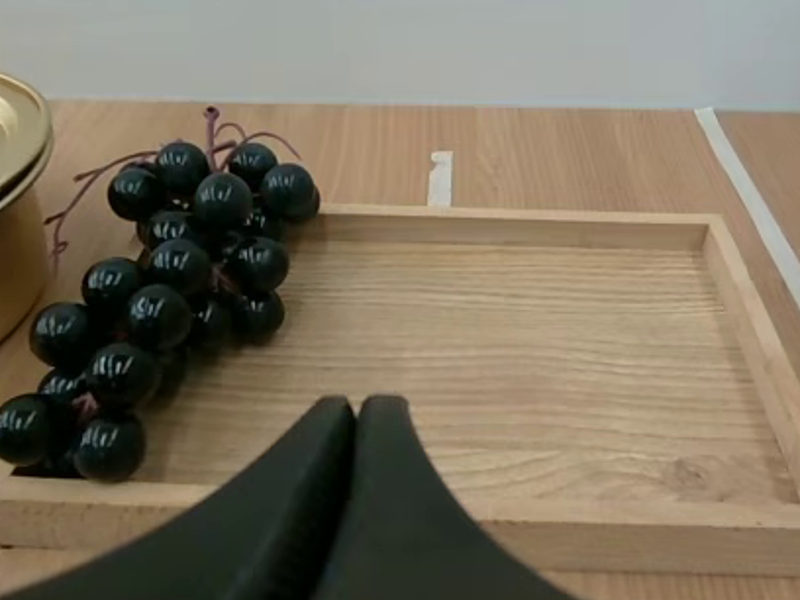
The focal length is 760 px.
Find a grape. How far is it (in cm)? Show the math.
Position in the image: (169, 299)
Opposite edges: (127, 302), (187, 332)
Size in pixels = √((187 - 127)² + (332 - 302)²) = 67 px
Real size ≈ 2.0 cm
Distance = focal length · real size / size in pixels = 760 · 2.0 / 67 = 22.7 cm
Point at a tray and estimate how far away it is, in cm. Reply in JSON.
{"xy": [599, 357], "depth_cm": 29.0}
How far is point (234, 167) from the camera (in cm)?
31.1
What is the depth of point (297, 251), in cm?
34.1
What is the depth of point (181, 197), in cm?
29.7
